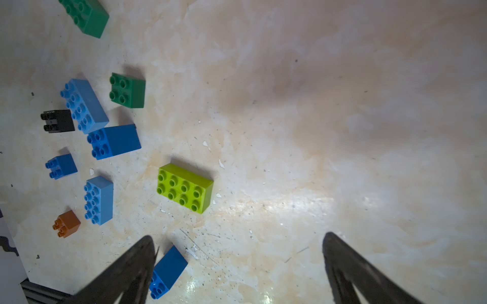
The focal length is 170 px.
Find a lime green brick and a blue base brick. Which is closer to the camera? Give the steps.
Lime green brick: at (186, 188), depth ≈ 18.7 cm
Blue base brick: at (83, 105), depth ≈ 22.7 cm
Comparison: 18.7 < 22.7
Closer to the camera: lime green brick
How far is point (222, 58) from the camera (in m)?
0.170
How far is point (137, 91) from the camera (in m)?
0.203
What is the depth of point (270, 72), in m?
0.157
